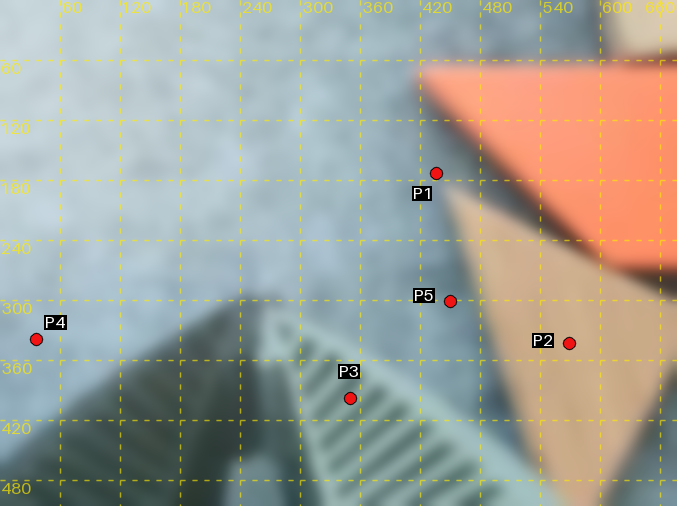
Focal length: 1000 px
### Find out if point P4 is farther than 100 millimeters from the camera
yep

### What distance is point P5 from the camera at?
about 133 millimeters

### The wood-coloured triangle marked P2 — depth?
about 122 millimeters

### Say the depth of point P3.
about 108 millimeters

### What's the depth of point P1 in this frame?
about 133 millimeters

